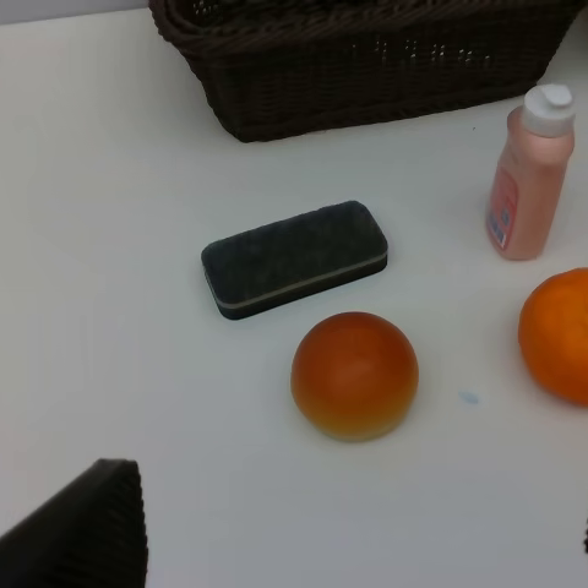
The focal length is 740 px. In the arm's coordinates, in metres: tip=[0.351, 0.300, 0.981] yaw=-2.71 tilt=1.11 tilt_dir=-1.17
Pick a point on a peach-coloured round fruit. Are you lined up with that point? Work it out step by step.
Peach-coloured round fruit: pixel (354, 374)
Going straight down, the gripper lands: below the picture
Offset right in the picture: about 0.011 m
Offset up in the picture: about 0.137 m
Picture right, in the arm's axes = (cos(yaw), sin(yaw)) = (cos(-2.71), sin(-2.71)) = (-0.908, -0.418)
Picture up, in the arm's axes = (-sin(yaw), cos(yaw)) = (0.418, -0.908)
Move = offset right * picture right + offset up * picture up = 0.011 * (-0.908, -0.418) + 0.137 * (0.418, -0.908) = (0.047, -0.129) m
Goal = tip + move = (0.351, 0.300) + (0.047, -0.129) = (0.398, 0.171) m
Distance to move = sqrt(0.047^2 + (-0.129)^2) = 0.137 m
Lined up (within 0.02 m)? 0.137 >= 0.02, so no
